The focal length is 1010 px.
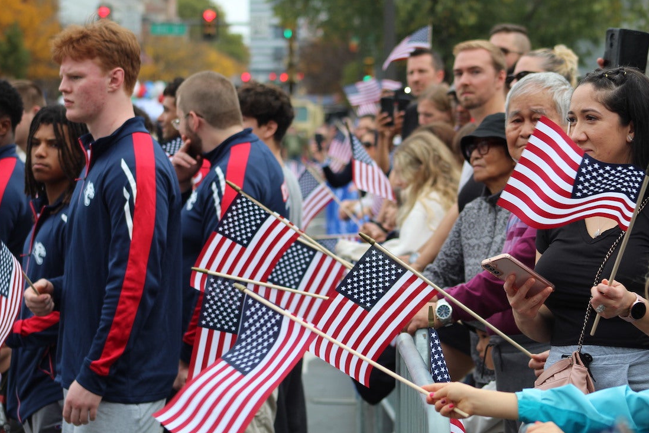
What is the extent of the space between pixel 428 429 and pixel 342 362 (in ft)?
3.67

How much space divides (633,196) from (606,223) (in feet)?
0.82

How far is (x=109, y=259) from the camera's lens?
13.9ft

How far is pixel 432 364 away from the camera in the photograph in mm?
4007

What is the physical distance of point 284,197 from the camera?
606 cm

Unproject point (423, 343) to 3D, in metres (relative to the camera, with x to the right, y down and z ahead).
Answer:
(0.40, 0.51, 4.05)

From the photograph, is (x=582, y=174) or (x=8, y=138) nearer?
(x=582, y=174)

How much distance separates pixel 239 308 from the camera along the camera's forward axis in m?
4.86

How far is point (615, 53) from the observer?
4.90m

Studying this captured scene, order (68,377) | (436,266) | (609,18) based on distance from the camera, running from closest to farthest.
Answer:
(68,377), (436,266), (609,18)

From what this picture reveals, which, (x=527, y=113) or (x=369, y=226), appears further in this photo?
(x=369, y=226)

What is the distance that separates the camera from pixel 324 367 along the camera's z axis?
1168cm

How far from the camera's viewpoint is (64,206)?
5.08 metres

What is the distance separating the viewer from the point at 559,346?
3.78 meters

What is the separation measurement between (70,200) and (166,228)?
769mm

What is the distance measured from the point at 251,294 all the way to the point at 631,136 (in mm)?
1591

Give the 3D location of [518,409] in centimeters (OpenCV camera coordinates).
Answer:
(56, 56, 292)

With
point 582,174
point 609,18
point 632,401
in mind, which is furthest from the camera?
point 609,18

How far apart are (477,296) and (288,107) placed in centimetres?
294

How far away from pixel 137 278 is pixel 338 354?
891 mm

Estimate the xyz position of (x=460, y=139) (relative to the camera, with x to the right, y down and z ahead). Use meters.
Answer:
(0.74, -0.42, 5.47)

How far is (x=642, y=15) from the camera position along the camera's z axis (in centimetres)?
2724

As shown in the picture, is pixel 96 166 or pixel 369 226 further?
pixel 369 226
